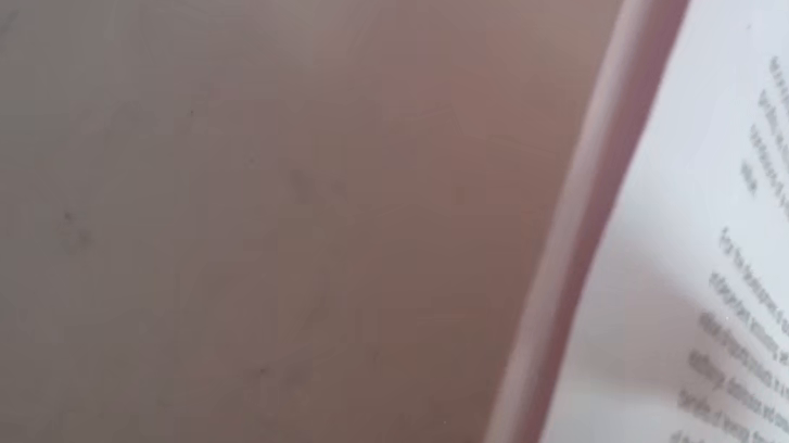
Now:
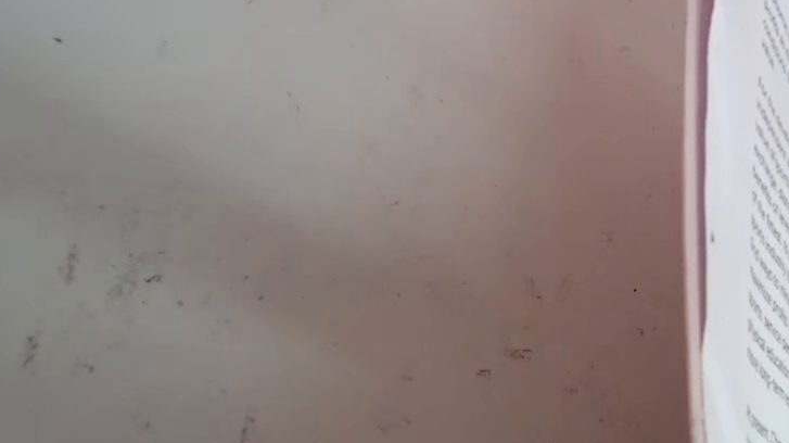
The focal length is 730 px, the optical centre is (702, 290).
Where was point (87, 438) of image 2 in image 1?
out of view
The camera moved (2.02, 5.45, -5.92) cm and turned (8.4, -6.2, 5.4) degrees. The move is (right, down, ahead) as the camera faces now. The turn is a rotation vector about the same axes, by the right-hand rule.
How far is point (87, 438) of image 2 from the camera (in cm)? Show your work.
In image 1: out of view, so can't triangulate
Depth by eye ≈ 12.5 cm
